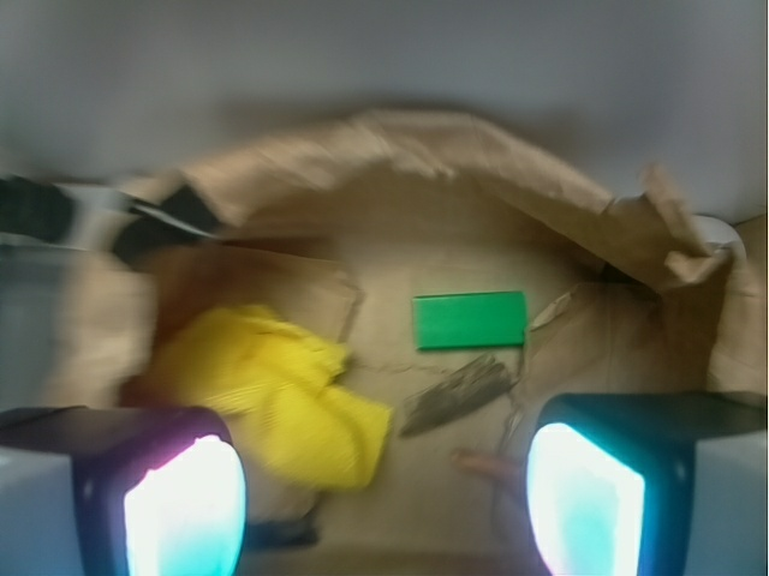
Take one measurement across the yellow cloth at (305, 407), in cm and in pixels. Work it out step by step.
Physical span ~ 11.9 cm
Edge pixels: (187, 328), (380, 458)
Apparent span = sqrt((380 - 187)**2 + (458 - 328)**2) = 233 px
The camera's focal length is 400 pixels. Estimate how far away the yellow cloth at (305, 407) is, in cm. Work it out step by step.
Depth = focal length * physical span / apparent span = 400 * 11.9 / 233 = 20.4 cm
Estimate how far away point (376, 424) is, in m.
0.211
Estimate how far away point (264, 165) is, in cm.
13.6
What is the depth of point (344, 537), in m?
0.212
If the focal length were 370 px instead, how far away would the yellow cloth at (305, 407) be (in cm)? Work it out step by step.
Depth = focal length * physical span / apparent span = 370 * 11.9 / 233 = 18.9 cm
